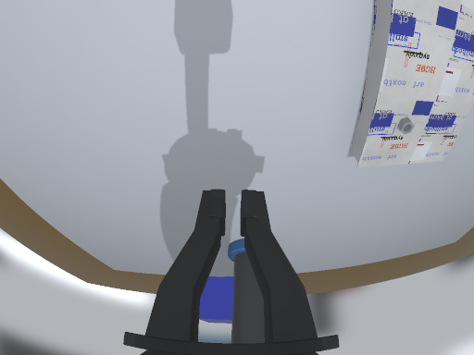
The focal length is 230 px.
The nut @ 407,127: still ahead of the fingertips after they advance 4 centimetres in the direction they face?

Yes.

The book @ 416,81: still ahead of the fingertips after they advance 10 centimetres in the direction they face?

No.

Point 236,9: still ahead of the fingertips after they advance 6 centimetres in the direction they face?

Yes.

